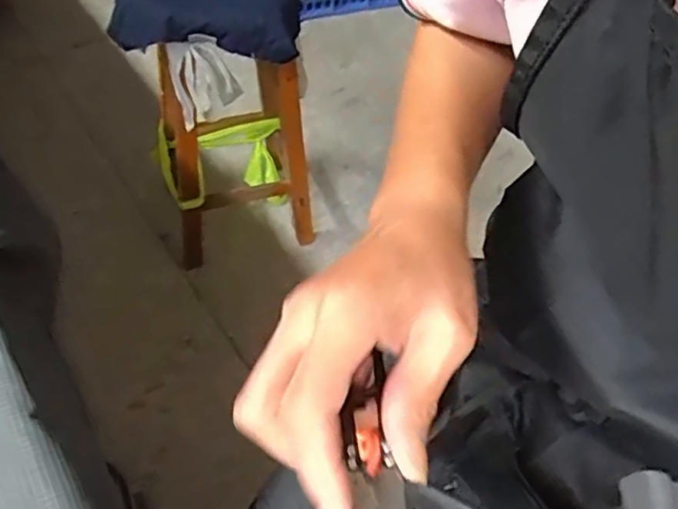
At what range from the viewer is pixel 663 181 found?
18.1 cm

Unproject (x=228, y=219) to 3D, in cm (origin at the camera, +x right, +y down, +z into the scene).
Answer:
(-27.4, -8.8, 146.9)

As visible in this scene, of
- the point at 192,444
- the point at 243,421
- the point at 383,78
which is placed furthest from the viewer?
the point at 383,78

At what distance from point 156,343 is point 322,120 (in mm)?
752

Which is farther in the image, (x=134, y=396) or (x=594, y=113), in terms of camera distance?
(x=134, y=396)

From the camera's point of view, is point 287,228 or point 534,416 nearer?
point 534,416

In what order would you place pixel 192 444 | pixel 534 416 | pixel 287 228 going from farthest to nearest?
1. pixel 287 228
2. pixel 192 444
3. pixel 534 416

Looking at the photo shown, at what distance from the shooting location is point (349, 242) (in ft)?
4.69

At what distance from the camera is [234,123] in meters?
1.33

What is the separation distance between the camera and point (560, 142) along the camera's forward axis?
22.7cm

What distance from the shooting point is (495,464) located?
31.9 cm

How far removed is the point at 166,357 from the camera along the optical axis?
1206mm

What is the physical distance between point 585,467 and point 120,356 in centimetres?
102.4

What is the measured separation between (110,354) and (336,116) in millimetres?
873

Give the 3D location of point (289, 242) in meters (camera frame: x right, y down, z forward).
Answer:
(-0.120, -0.030, 1.422)

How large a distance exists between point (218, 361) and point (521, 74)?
1.11 m

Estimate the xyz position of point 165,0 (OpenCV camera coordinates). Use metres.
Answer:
(-0.256, -0.373, 0.864)

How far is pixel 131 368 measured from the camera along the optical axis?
45.74 inches

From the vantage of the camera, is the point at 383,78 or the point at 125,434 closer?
the point at 125,434

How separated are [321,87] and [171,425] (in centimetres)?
103.6

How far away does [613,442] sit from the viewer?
0.950 ft

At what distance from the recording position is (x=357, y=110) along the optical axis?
1678mm

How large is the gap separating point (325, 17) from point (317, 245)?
833 mm
